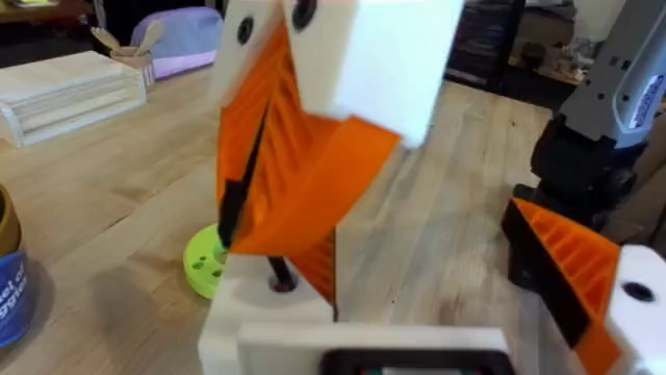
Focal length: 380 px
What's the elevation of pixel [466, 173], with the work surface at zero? 0 centimeters
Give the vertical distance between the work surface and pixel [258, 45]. 24 centimeters
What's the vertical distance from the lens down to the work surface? 28 centimeters
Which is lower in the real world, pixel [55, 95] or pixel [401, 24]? pixel [55, 95]
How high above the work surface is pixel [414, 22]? 27 centimeters
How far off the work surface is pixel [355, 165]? 23 centimeters
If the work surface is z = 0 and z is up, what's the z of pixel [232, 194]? 21 centimeters
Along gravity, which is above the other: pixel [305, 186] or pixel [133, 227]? pixel [305, 186]
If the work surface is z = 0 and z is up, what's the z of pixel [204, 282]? 2 centimeters
